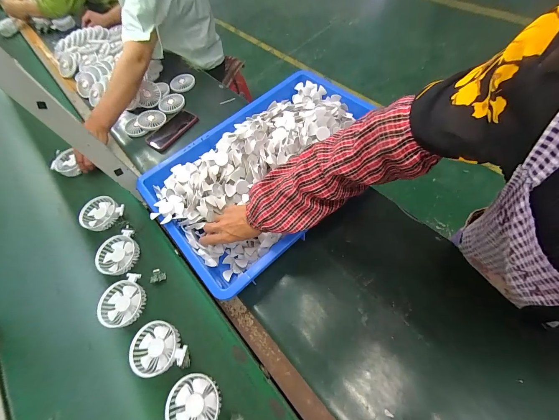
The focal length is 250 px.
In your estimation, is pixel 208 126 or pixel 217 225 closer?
pixel 217 225

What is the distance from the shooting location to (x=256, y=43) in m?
2.166

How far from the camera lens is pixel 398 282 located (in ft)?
1.623

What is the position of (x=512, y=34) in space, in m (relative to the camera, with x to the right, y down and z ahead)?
(1.433, -1.079, 1.513)

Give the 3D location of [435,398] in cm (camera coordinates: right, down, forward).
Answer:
(25.1, 30.3, 39.8)

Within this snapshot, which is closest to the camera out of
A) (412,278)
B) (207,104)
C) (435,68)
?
(412,278)

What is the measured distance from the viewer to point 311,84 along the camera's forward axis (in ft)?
2.297

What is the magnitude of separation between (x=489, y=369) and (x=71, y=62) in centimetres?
148.1

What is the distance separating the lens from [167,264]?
56.0 centimetres

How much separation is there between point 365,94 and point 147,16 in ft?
4.340

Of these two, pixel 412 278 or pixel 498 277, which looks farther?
pixel 412 278

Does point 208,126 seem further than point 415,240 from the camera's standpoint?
Yes

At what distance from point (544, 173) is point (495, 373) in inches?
14.99

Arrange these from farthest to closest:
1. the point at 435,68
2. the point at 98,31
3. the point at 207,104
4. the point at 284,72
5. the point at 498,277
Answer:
the point at 284,72, the point at 435,68, the point at 98,31, the point at 207,104, the point at 498,277

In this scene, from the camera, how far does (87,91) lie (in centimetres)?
85.9

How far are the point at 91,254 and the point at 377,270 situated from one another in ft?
2.160

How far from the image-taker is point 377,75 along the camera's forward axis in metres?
1.845

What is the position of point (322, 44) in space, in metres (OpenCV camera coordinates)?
(0.359, -1.370, 2.043)

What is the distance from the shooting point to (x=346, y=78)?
1847mm

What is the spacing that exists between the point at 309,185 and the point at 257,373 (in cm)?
35.0

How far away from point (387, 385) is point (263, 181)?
401 millimetres

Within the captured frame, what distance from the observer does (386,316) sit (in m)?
0.461

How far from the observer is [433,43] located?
171.8cm
